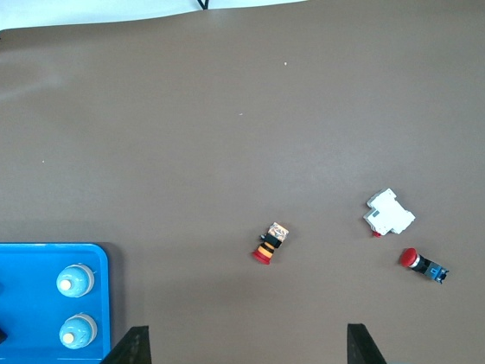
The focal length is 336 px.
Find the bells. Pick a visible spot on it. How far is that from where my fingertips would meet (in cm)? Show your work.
Where the fingertips would meet: at (248, 330), depth ≈ 16.4 cm
Bells: at (76, 281), depth ≈ 62.2 cm
Forward = object depth - fingertip depth = 62.2 - 16.4 = 45.8 cm
Right of the fingertips ≈ -35.4 cm
Down from the fingertips ≈ 7.6 cm
Distance = √(forward² + right² + down²) = √(45.8² + (-35.4)² + 7.6²) = 58.4 cm
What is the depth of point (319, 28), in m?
0.631
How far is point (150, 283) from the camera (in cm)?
66.2
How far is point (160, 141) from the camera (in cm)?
65.2
